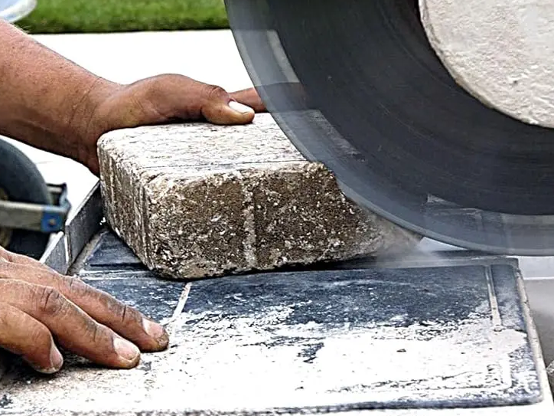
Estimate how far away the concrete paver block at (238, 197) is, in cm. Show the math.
Endpoints: (145, 267), (412, 235)
Actual size ≈ 31.9 cm
Size in pixels = √((412 − 145)² + (267 − 235)²) = 269 px
Focal length ≈ 1410 px
Depth = focal length × actual size ÷ size in pixels = 1410 × 31.9 ÷ 269 = 167.2 cm
